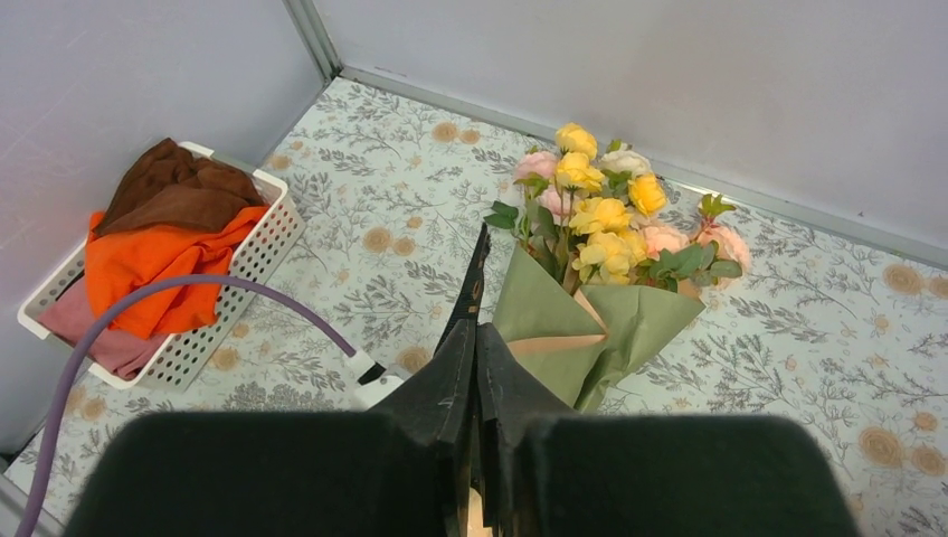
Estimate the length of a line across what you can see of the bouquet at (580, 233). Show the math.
Real span ≈ 27.8 cm
Endpoints: (517, 165), (675, 336)
Apparent span = √((675 − 517)² + (336 − 165)²) = 233 px
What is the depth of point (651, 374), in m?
0.54
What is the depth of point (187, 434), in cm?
3.3
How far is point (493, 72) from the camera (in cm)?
67.7
